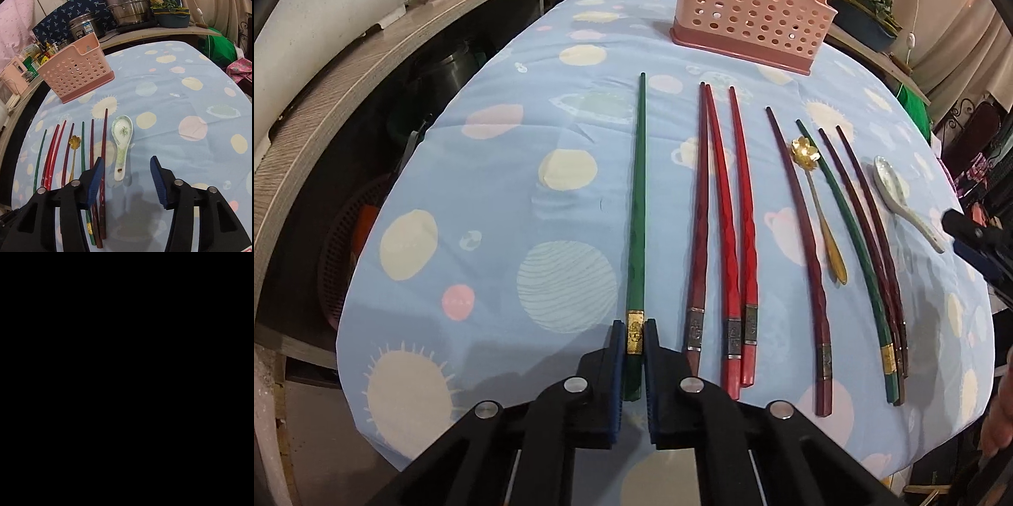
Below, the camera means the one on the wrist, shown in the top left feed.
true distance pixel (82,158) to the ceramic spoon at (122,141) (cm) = 7.9
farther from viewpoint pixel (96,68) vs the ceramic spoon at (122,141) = pixel (96,68)
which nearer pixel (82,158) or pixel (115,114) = pixel (82,158)
